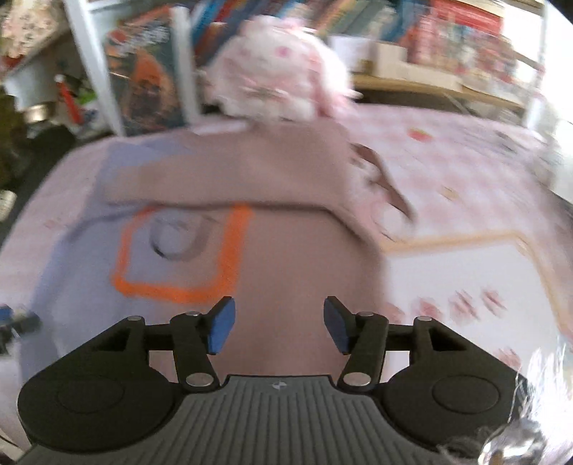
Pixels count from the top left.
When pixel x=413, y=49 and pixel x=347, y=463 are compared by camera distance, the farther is pixel x=413, y=49.
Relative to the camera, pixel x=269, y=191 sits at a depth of 26cm.
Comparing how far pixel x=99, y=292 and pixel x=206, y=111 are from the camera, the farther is pixel x=206, y=111.
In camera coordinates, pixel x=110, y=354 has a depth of 6cm.
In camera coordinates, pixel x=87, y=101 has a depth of 47cm.
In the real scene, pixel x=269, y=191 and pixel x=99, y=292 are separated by 20cm, point to point.
